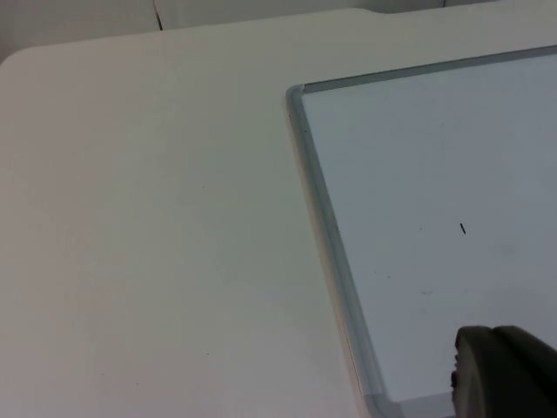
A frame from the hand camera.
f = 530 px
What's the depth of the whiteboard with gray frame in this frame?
~49.9 centimetres
